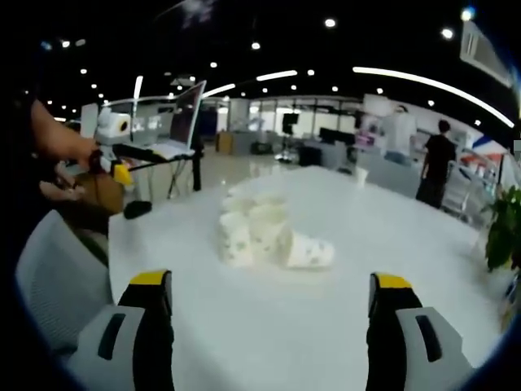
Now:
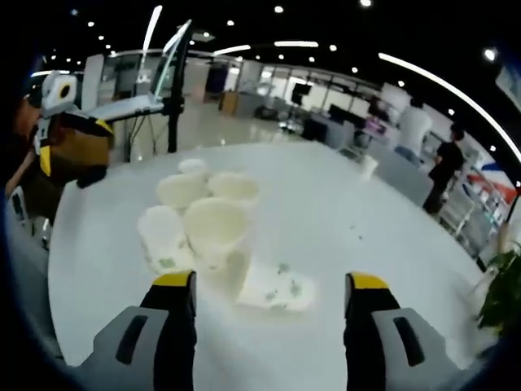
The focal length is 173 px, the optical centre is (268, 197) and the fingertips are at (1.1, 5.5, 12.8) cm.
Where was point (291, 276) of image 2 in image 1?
[318, 240]
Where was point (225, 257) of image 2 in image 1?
[275, 238]
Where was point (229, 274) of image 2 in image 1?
[277, 251]
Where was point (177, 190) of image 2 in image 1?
[235, 204]
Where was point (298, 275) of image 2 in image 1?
[321, 239]
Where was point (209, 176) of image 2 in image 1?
[251, 197]
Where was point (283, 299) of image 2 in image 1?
[315, 253]
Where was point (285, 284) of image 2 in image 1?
[315, 244]
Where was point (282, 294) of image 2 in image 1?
[314, 250]
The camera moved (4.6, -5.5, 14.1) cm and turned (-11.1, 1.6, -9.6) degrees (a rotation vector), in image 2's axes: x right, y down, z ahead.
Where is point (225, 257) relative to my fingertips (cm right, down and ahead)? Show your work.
In image 1: (275, 238)
Lens distortion: too large to triangulate
Estimated depth ~ 17.8 cm
Right of the camera ~ -4.7 cm
Down from the camera ~ 6.6 cm
From the fingertips = (right, down, depth) - fingertips = (-4.7, 6.6, 17.8) - (1.1, 5.5, 12.8) = (-5.8, 1.1, 5.0) cm
Between the fingers? no
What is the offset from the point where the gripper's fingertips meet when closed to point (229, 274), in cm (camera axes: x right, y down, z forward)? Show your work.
In image 1: (277, 251)
Lens distortion: too large to triangulate
Estimated depth ~ 21.2 cm
Right of the camera ~ -5.4 cm
Down from the camera ~ 10.4 cm
From the fingertips = (right, down, depth) - fingertips = (-5.4, 10.4, 21.2) - (1.1, 5.5, 12.8) = (-6.5, 4.9, 8.4) cm
Between the fingers? no
